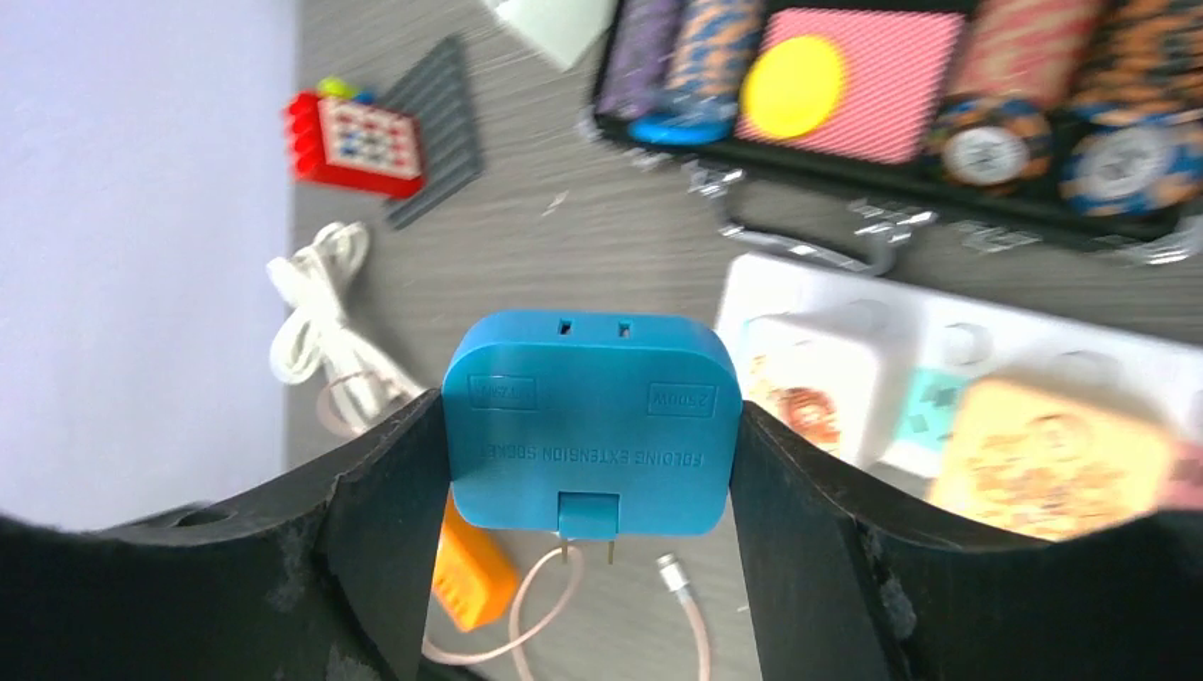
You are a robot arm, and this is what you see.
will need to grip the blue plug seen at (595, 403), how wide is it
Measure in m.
About 0.063 m across.

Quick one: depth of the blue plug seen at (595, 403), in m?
About 0.131 m.

